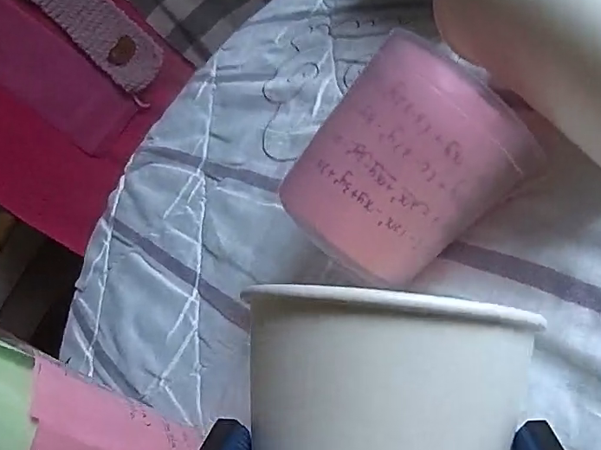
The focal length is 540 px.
[INFO] gripper opening for the pink cup seen at (420, 148) (cm): 5.3
[INFO] deeper of the white paper cup seen at (386, 401) and the pink cup seen at (420, 148): pink cup
